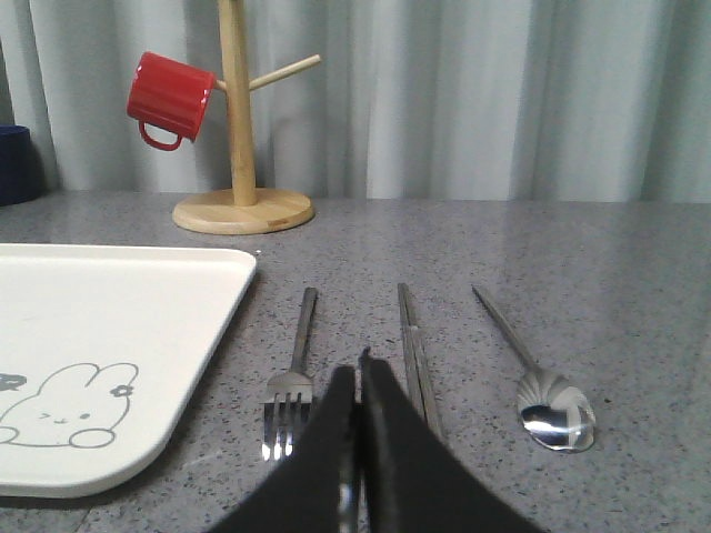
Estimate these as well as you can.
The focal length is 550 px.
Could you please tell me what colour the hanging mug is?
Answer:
The hanging mug is red.
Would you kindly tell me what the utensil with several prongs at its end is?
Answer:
It is a fork.
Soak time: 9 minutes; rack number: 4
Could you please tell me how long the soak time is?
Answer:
9 minutes
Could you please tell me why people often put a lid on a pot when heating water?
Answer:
A lid keeps the heat in, so the water boils faster.
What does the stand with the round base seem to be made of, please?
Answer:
The stand seems to be made of wood.
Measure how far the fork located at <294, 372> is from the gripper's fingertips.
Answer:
roughly 192 millimeters
